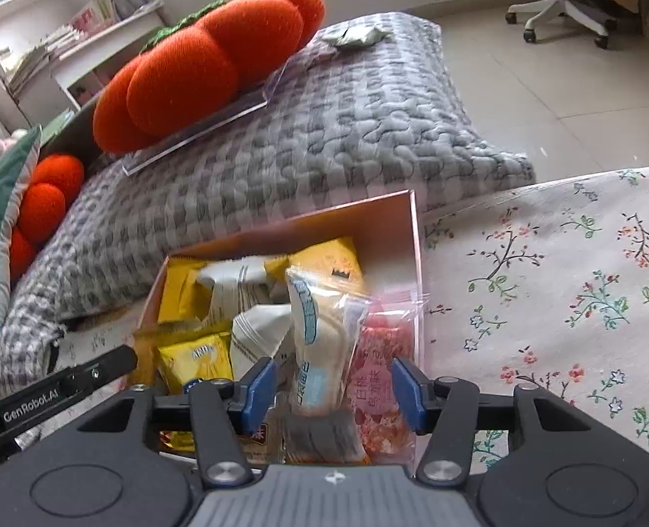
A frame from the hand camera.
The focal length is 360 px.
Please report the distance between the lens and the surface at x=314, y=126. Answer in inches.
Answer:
12.9 in
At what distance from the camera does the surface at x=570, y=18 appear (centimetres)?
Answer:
110.9 cm
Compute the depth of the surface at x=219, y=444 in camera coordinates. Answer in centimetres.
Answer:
6.4 cm
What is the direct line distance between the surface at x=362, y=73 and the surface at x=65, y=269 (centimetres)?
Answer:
46.7 cm
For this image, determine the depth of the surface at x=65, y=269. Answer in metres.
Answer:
0.419 m
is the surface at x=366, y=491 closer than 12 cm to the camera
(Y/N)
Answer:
Y
